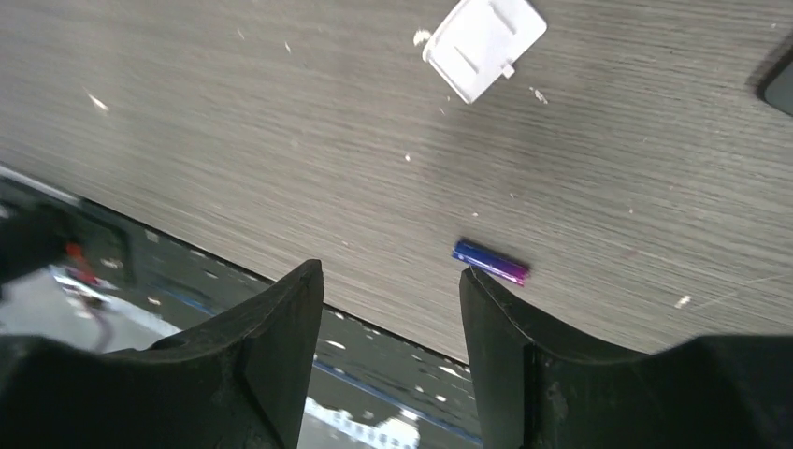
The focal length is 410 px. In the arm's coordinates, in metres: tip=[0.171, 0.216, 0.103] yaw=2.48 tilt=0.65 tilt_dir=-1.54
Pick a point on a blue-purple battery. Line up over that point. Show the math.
Blue-purple battery: pixel (469, 253)
Where the gripper would land: (465, 200)
Offset right in the image ≈ 0.007 m
Offset up in the image ≈ -0.028 m
Image right, in the arm's axes = (cos(yaw), sin(yaw)) = (cos(2.48), sin(2.48)) = (-0.789, 0.614)
Image up, in the arm's axes = (-sin(yaw), cos(yaw)) = (-0.614, -0.789)
Move = offset right · image right + offset up · image up = 0.007 · (-0.789, 0.614) + (-0.028) · (-0.614, -0.789) = (0.012, 0.026) m
New position = tip + move = (0.171, 0.216) + (0.012, 0.026) = (0.183, 0.242) m
Length of the move = √(0.012² + 0.026²) = 0.029 m
Lined up already (within 0.02 m)? 0.029 ≥ 0.02, so no
